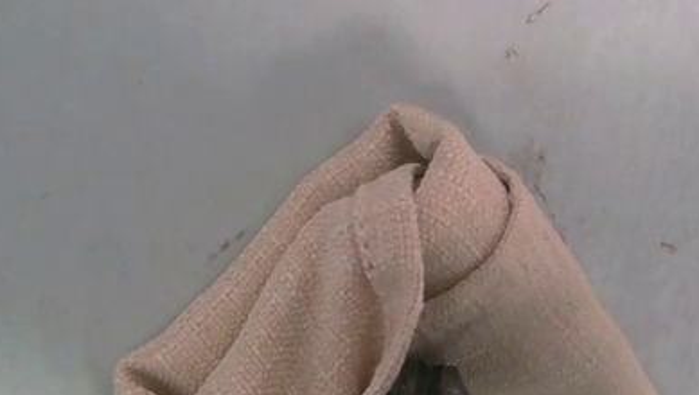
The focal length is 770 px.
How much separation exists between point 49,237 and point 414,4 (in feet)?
0.220

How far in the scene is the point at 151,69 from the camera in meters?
0.114

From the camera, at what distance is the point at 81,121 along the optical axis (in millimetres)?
112

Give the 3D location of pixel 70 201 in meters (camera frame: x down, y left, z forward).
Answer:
(0.001, 0.039, 0.114)

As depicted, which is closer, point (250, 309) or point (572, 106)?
point (250, 309)

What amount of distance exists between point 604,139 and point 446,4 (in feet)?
0.168

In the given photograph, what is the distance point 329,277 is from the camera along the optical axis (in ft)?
0.397

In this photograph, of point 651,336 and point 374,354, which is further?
point 651,336

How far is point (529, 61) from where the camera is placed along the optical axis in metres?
0.146

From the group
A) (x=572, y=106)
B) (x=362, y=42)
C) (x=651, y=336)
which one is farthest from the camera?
(x=651, y=336)

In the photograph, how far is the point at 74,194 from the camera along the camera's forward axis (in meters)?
0.114

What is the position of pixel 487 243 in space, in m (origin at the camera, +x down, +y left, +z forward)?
(0.008, -0.024, 0.129)

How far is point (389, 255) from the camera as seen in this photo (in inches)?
4.66

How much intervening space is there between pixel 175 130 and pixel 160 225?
1.5cm

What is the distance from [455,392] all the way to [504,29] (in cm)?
6.6

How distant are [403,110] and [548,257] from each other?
1.51 inches

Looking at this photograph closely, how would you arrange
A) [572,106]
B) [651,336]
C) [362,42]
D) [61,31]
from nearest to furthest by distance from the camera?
1. [61,31]
2. [362,42]
3. [572,106]
4. [651,336]

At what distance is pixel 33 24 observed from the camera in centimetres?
10.6

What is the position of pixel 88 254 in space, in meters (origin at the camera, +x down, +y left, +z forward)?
(0.009, 0.038, 0.117)

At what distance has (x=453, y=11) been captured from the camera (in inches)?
5.32

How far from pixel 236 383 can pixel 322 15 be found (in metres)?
0.058

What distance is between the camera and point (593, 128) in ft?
0.525

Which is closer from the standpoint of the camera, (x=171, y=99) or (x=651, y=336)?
(x=171, y=99)
